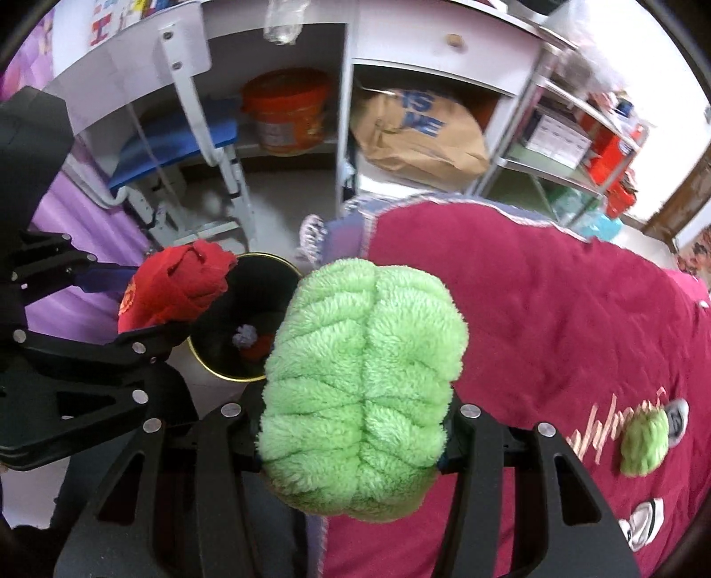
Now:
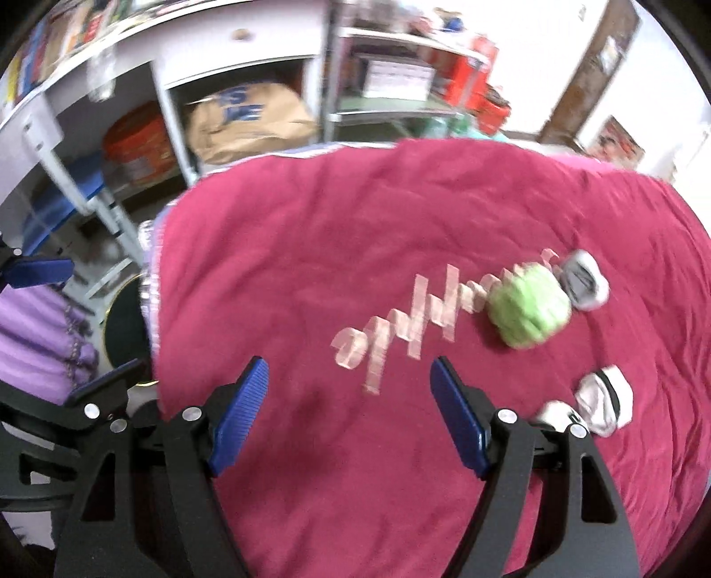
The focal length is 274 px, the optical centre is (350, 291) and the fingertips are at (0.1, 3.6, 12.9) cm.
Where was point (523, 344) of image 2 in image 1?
[631, 474]
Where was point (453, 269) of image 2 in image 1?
[615, 397]
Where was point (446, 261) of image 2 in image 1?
[612, 388]
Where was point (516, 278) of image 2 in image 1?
[653, 423]
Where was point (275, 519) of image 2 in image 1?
out of view
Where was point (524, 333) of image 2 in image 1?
[639, 467]
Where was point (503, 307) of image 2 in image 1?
[637, 443]
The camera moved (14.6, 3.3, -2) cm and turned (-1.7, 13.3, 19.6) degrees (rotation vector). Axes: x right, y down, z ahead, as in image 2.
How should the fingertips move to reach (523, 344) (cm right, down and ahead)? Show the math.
In image 1: (631, 474)
Lens distortion: too large to triangulate
Depth: about 19.4 cm
Right of the camera: about 14.5 cm
Down from the camera: about 4.4 cm
Offset = (right, down, depth) - fingertips = (14.5, 4.4, 19.4) - (0.1, 3.6, 12.9) = (14.4, 0.8, 6.5) cm
Between the fingers? no
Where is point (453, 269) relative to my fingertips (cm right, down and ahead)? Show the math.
In image 1: (615, 397)
Lens distortion: too large to triangulate
Depth: about 24.0 cm
Right of the camera: about 9.5 cm
Down from the camera: about -2.1 cm
Offset = (right, down, depth) - fingertips = (9.5, -2.1, 24.0) - (0.1, 3.6, 12.9) = (9.4, -5.7, 11.1) cm
Between the fingers? no
